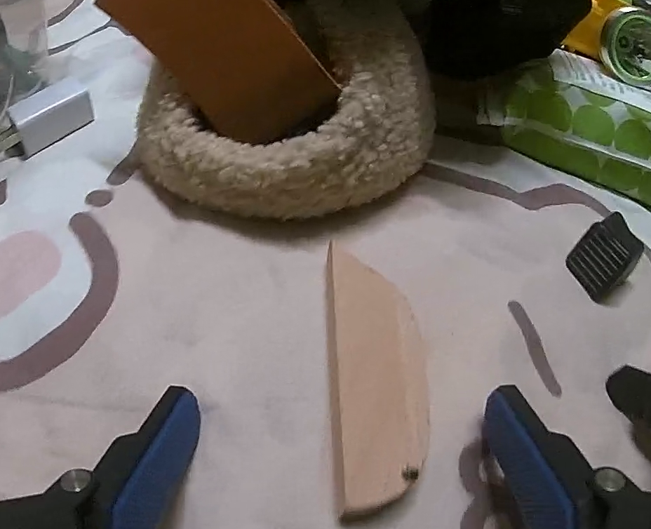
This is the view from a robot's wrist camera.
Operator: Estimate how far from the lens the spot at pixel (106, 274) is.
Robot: around 145 mm
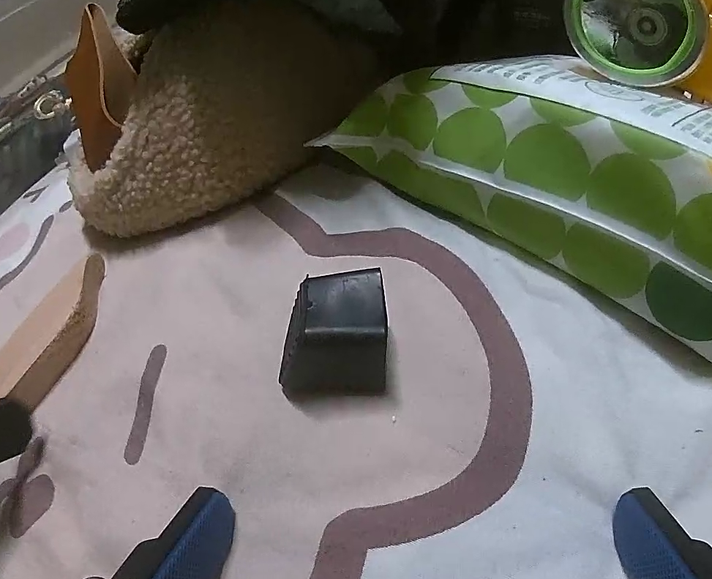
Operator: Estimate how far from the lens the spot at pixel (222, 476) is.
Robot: around 108 mm
